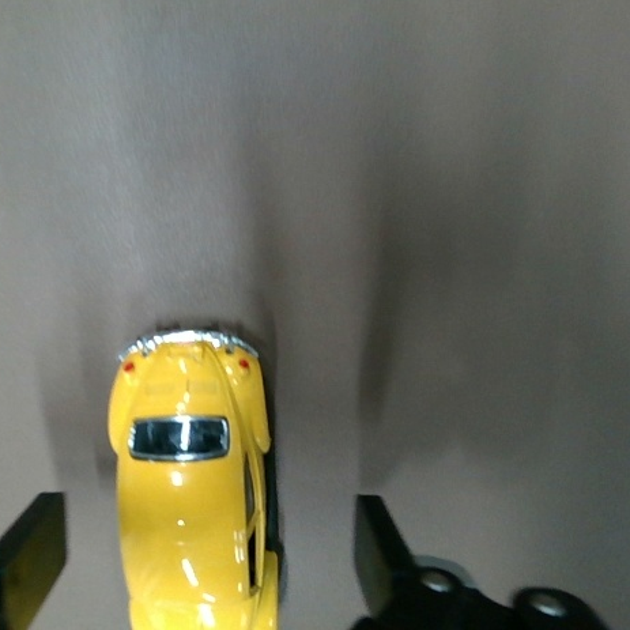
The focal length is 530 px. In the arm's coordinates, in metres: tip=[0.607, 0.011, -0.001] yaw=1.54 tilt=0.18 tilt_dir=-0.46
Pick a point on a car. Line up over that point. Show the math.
Car: at (193, 494)
Where the gripper would land: (211, 508)
Error right in the picture ≈ -0.001 m
Error up in the picture ≈ 0.020 m
Picture right, in the arm's axes = (cos(yaw), sin(yaw)) = (cos(1.54), sin(1.54)) = (0.031, 1.000)
Picture up, in the arm's axes = (-sin(yaw), cos(yaw)) = (-1.000, 0.031)
Move = error right × picture right + error up × picture up = -0.001 × (0.031, 1.000) + 0.020 × (-1.000, 0.031) = (-0.020, 0.000) m
New position = tip + move = (0.607, 0.011) + (-0.020, 0.000) = (0.587, 0.011) m
Length of the move = √((-0.020)² + 0.000²) = 0.02000 m
Lined up before the move (within 0.02 m)? 0.02000 ≥ 0.02, so no
